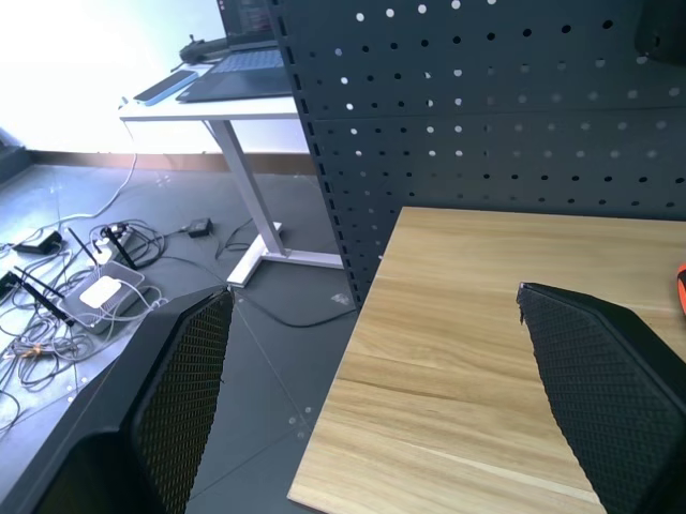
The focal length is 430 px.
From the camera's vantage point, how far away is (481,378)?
1.036ft

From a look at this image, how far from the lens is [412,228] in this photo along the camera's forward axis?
0.464m

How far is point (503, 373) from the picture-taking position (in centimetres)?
31.5

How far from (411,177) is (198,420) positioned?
0.412 meters

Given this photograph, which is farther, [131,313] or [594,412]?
[131,313]

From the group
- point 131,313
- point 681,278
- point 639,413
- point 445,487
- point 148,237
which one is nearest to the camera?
point 639,413

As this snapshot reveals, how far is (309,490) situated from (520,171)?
1.089 feet

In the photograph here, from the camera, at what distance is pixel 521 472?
0.262 metres

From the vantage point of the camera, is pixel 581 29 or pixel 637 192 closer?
pixel 581 29

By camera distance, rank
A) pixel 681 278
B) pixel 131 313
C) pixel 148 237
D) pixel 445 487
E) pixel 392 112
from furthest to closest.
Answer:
1. pixel 148 237
2. pixel 131 313
3. pixel 392 112
4. pixel 681 278
5. pixel 445 487

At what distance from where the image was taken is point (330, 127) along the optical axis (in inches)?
17.75

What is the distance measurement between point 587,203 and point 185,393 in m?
0.430

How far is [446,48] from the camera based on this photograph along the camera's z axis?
34.4 centimetres

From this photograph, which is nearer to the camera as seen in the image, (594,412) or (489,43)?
(594,412)

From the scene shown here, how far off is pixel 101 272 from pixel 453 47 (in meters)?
1.764

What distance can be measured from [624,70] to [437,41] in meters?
0.140

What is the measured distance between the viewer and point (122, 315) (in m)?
1.554

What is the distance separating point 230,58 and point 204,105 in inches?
10.49

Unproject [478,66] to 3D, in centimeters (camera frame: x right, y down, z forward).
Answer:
(11.2, -15.8, 34.5)

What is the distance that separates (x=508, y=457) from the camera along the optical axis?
0.887ft

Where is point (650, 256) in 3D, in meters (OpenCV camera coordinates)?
(0.268, -0.002, 0.365)

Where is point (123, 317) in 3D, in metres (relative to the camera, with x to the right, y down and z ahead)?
(-0.803, 0.215, 1.540)

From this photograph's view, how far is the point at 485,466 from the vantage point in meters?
0.270
